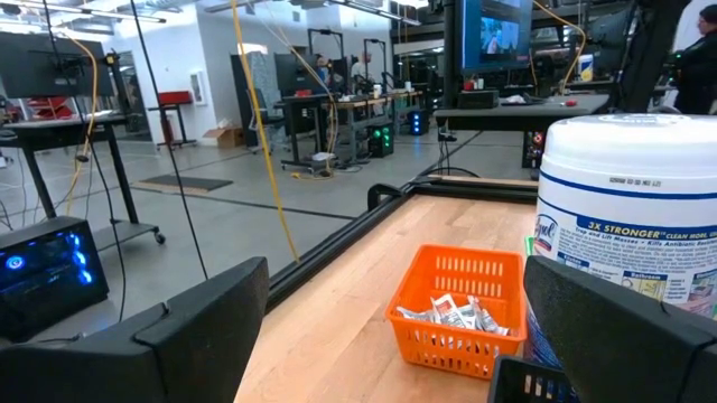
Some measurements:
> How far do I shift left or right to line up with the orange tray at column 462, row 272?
Right 101 mm
